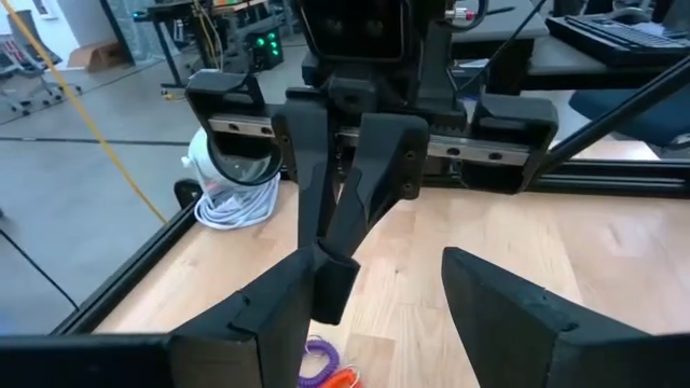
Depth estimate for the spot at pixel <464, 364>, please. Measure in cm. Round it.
32 centimetres
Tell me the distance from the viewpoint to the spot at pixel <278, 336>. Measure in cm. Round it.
7 centimetres
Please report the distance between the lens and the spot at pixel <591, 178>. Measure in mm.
506 millimetres
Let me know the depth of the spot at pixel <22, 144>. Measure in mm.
3409 millimetres
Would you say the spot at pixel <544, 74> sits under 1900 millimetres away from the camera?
yes
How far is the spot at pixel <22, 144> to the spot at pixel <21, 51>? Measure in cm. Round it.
181 centimetres
